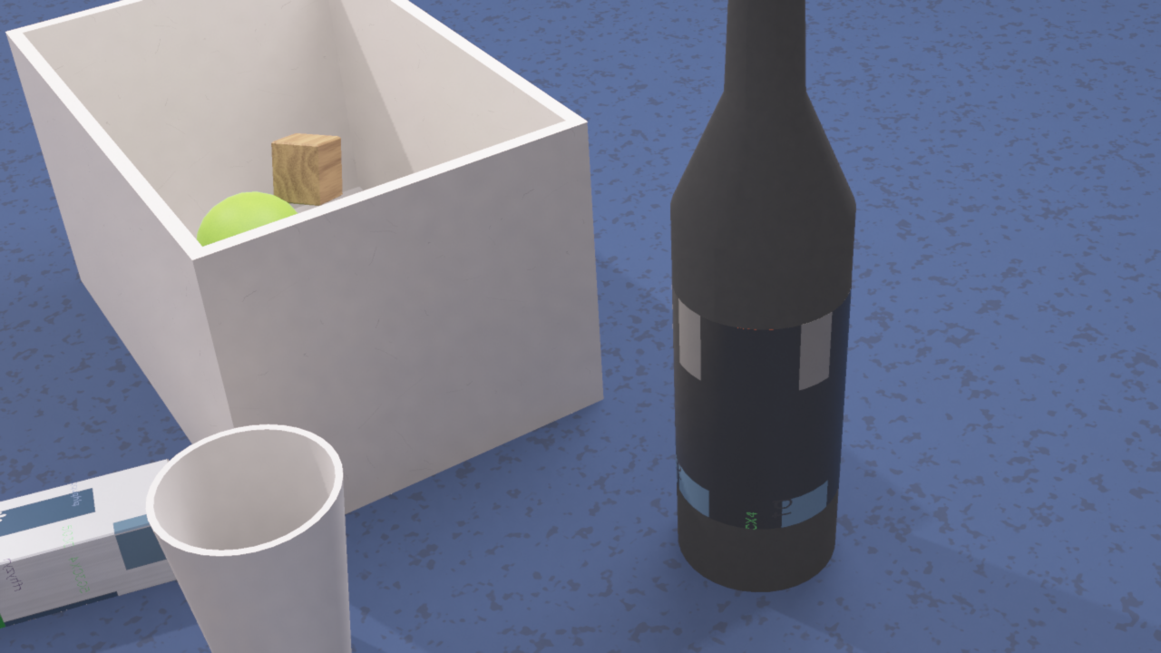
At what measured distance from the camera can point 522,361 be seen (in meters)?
0.757

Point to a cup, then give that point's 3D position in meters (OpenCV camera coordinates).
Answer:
(252, 510), at (-0.145, 0.081, 0.647)

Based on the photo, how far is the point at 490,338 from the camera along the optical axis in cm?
73.7

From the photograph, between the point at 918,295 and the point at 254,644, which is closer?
the point at 254,644

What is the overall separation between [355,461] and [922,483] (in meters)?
0.283

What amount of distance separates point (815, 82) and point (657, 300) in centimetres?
30.9

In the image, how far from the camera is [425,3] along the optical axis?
1.265 meters

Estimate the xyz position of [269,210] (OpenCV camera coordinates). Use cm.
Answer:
(-16.9, -6.3, 79.9)

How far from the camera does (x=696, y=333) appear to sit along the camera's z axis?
2.004ft

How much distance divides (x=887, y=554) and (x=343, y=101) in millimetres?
480

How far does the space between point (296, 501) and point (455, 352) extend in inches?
4.86

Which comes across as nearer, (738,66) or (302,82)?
(738,66)

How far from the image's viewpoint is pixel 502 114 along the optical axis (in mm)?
766

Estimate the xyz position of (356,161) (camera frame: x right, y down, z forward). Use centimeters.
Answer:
(-15.1, -11.1, 99.1)

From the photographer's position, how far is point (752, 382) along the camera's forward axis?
1.999 feet

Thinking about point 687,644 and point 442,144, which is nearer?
point 687,644

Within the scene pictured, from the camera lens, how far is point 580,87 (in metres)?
1.116

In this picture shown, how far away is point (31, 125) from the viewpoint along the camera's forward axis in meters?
1.115
